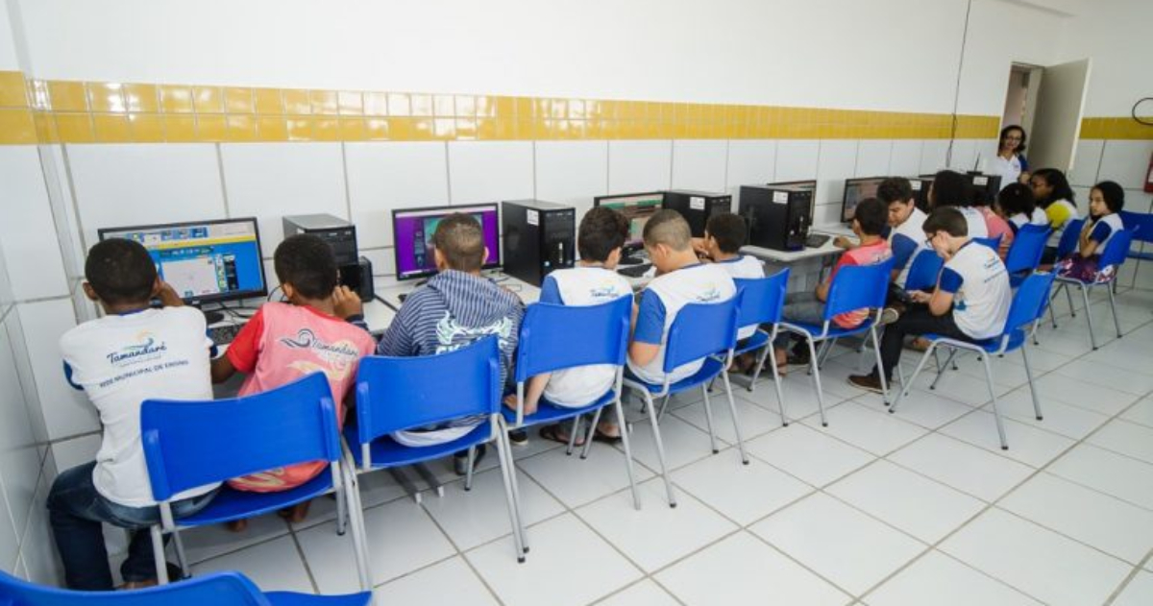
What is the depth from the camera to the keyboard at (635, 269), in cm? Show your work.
Edges: (617, 271), (652, 266)
True span across the line of sight ≈ 17.8 cm
Span in pixels = √((652 − 617)² + (271 − 266)²) = 35 px
Focal length ≈ 630 px
Distance = focal length × true span / span in pixels = 630 × 17.8 / 35 = 320.4 cm
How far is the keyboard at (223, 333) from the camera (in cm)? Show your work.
Edges: (207, 329), (243, 325)
True span across the line of sight ≈ 12.2 cm
Span in pixels = √((243 − 207)² + (329 − 325)²) = 36 px
Distance = focal length × true span / span in pixels = 630 × 12.2 / 36 = 213.5 cm
